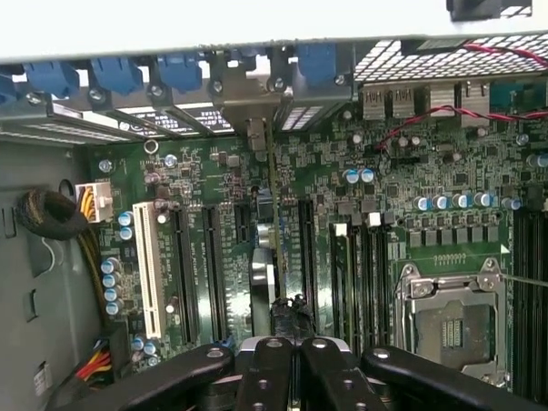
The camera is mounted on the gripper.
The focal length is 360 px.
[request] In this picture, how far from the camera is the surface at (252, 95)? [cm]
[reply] 11.9 centimetres
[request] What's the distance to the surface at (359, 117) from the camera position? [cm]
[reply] 22.4 centimetres
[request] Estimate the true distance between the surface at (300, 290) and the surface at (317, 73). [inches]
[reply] 6.2 inches
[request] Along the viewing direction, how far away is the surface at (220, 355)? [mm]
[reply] 99 millimetres
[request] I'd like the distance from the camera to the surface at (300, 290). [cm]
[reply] 23.5 centimetres
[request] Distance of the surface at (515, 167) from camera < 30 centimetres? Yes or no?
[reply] Yes
